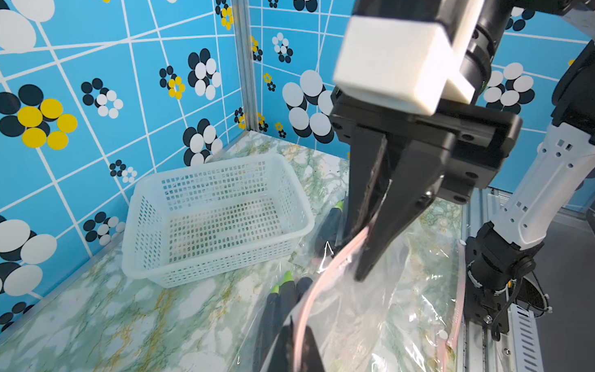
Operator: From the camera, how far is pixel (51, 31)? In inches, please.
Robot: Around 17.4 inches.
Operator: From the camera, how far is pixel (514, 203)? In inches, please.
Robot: Around 17.7 inches.
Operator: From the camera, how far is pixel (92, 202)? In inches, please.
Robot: Around 22.8 inches.
